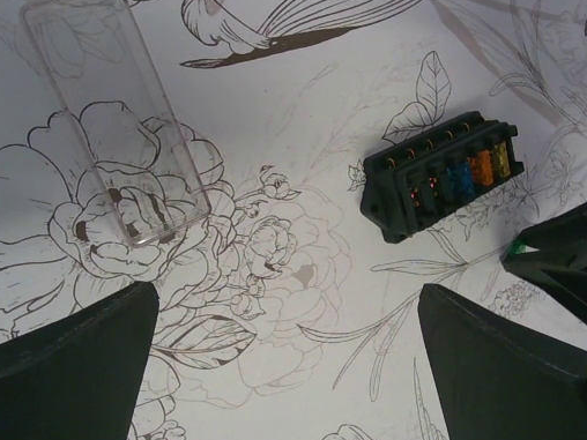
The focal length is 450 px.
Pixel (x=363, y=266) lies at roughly 262 mm from the camera.
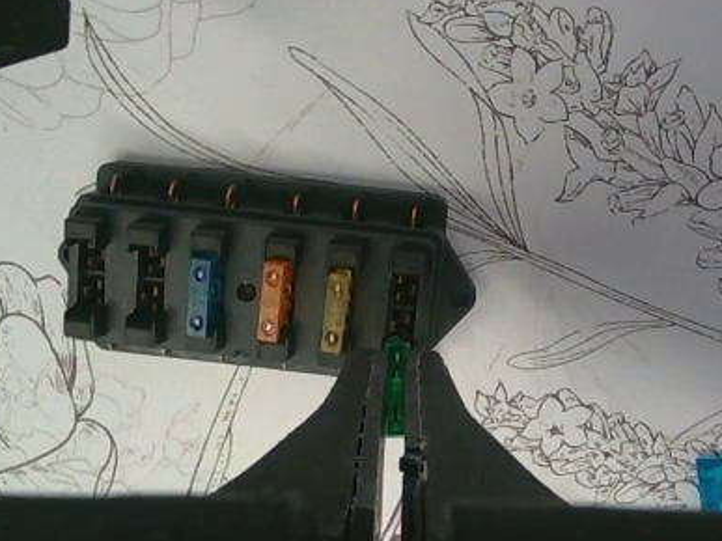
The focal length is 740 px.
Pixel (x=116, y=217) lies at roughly 182 mm from the camera.
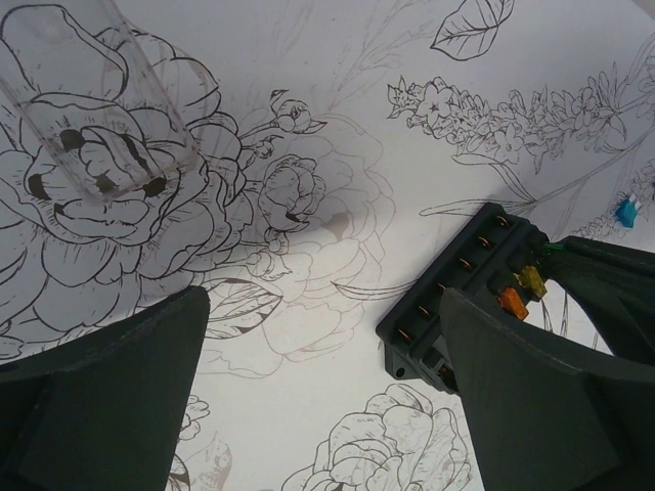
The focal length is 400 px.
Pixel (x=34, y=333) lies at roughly 141 mm from the camera.
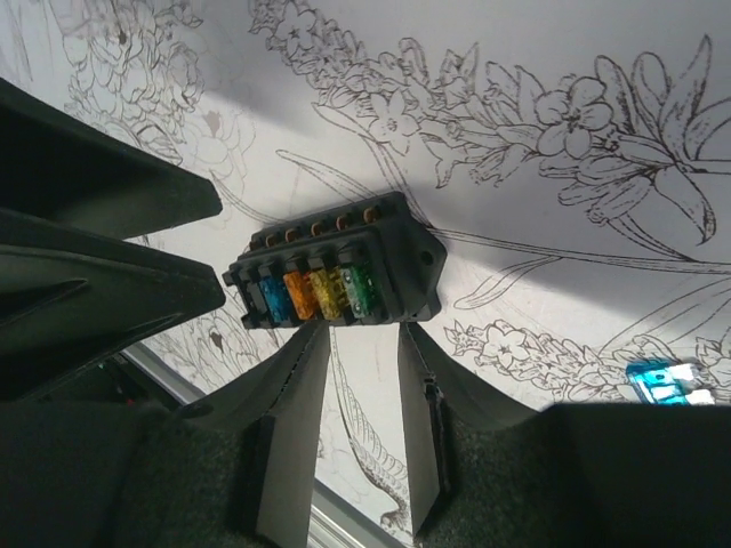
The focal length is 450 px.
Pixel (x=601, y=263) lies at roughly 138 mm from the camera.
